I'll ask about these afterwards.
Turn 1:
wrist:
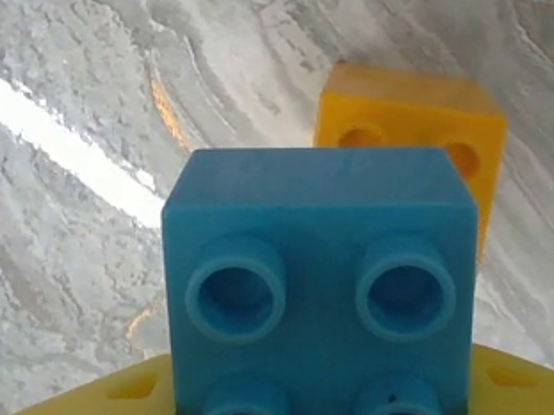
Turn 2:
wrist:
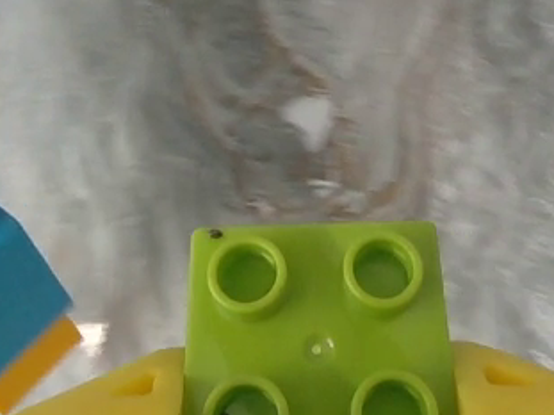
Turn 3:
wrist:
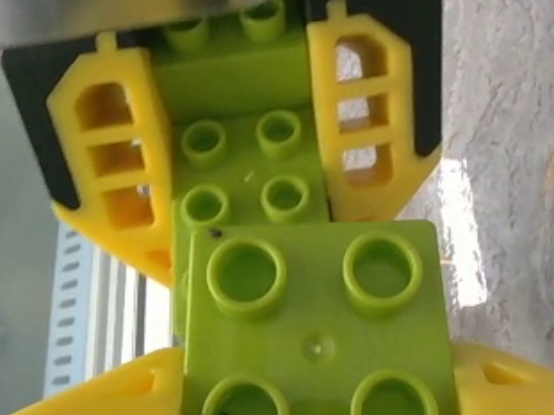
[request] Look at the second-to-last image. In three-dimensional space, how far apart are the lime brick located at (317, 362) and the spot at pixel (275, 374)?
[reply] 0.5 centimeters
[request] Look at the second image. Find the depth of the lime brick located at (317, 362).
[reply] 8.3 centimeters
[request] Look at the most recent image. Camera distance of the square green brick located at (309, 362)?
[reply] 8.3 centimeters
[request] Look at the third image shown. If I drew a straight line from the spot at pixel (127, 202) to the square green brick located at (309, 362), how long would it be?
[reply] 7.9 centimeters
